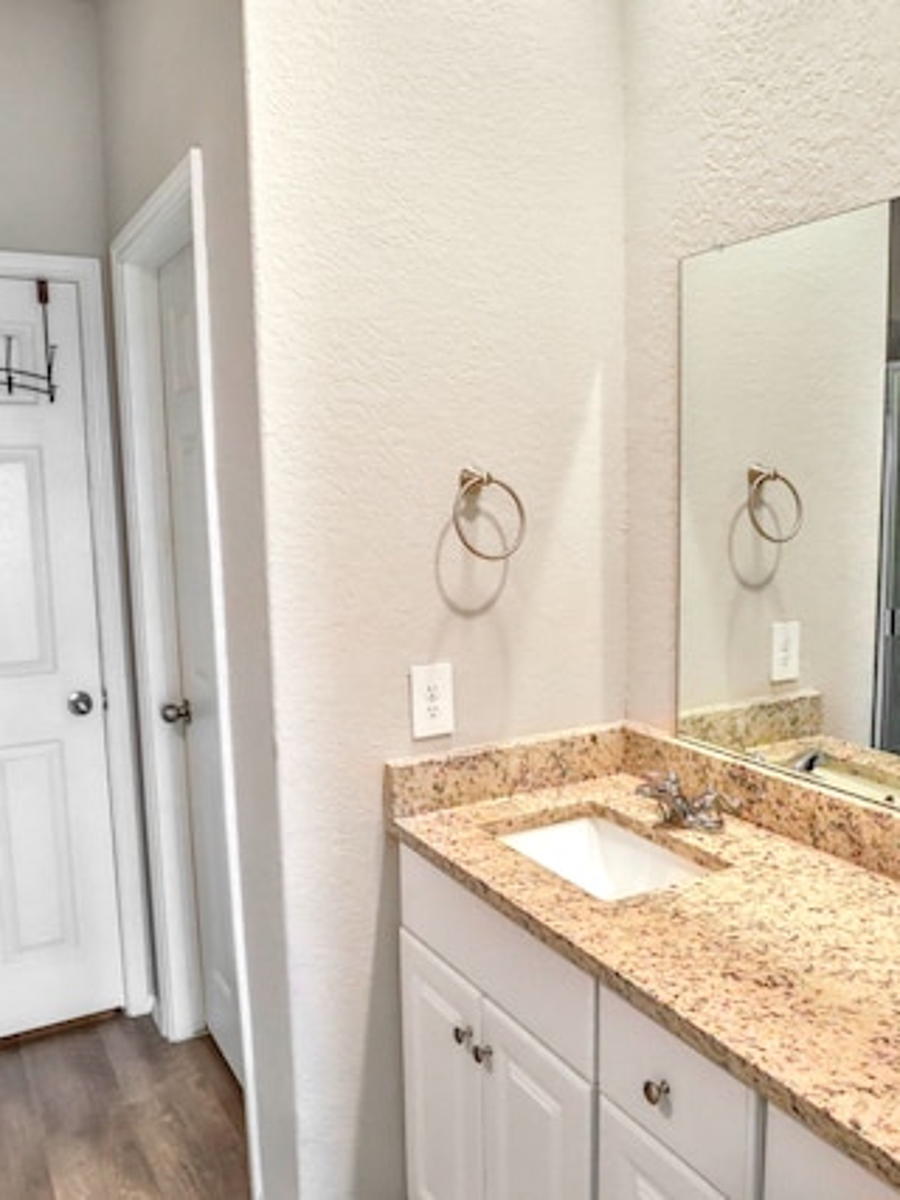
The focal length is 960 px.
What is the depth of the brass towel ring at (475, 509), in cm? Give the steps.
Endpoints: (488, 472), (489, 563)
Actual size ≈ 17.1 cm
Apparent size = √((489 - 488)² + (563 - 472)²) = 91 px
Depth = focal length · actual size / apparent size = 960 · 17.1 / 91 = 180.4 cm
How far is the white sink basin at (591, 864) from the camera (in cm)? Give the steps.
Endpoints: (502, 838), (705, 874)
Actual size ≈ 38.5 cm
Apparent size = √((705 - 502)² + (874 - 838)²) = 206 px
Depth = focal length · actual size / apparent size = 960 · 38.5 / 206 = 179.4 cm
